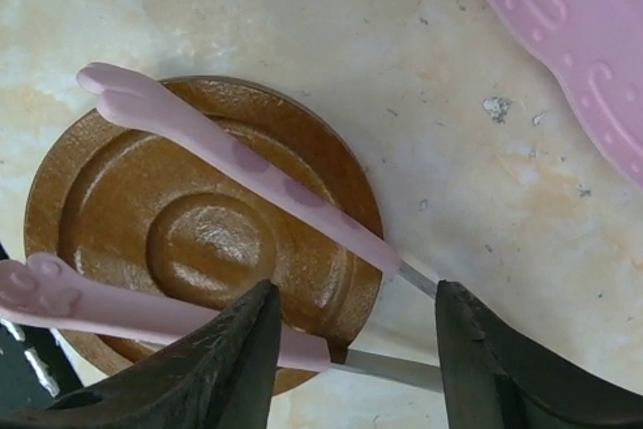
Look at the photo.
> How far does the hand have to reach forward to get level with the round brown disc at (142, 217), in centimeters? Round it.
3 cm more.
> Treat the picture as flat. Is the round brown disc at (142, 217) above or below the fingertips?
In the picture, the round brown disc at (142, 217) is above the fingertips.
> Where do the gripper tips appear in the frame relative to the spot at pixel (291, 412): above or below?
The gripper tips appear above the spot at pixel (291, 412) in the frame.
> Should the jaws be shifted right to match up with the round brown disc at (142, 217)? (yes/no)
no
